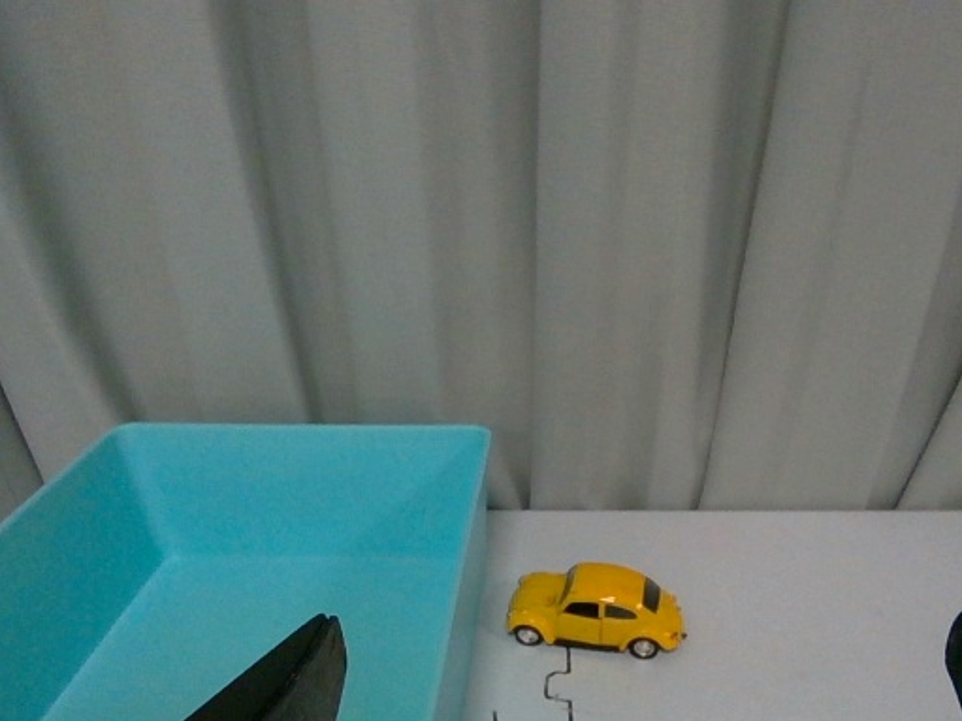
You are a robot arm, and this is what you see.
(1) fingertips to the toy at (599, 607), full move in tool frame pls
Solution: right 1.0 cm, down 21.8 cm and forward 25.5 cm
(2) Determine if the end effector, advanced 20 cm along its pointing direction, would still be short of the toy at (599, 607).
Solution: yes
